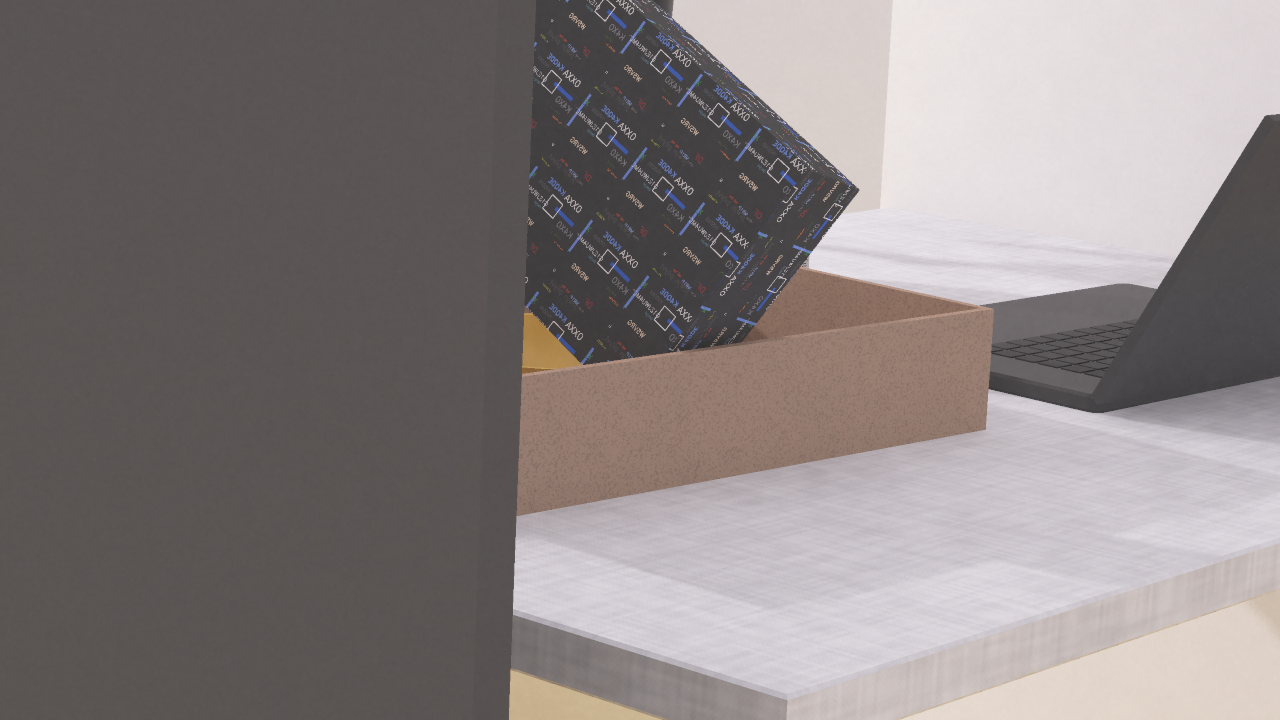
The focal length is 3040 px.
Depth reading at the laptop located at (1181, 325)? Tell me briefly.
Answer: The laptop located at (1181, 325) sits about 190 cm away.
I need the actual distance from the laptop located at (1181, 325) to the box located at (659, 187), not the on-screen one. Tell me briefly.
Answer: About 40 cm, straight-line.
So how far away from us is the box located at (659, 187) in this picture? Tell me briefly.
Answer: It's about 169 cm away.
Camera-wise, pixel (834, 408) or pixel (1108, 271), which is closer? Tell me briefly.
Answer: Pixel (834, 408) is closer.
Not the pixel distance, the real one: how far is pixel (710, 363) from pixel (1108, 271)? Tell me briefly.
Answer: roughly 83 cm
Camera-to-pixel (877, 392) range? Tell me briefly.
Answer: Maybe 178 cm.
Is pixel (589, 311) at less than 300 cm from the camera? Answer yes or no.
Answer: Yes.
